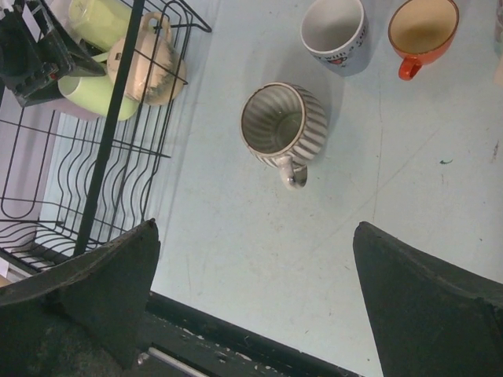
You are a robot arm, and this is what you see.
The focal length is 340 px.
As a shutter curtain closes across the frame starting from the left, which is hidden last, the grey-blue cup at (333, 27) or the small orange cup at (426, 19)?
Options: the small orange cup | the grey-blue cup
the small orange cup
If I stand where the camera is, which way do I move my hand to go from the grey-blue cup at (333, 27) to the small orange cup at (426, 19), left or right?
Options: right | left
right
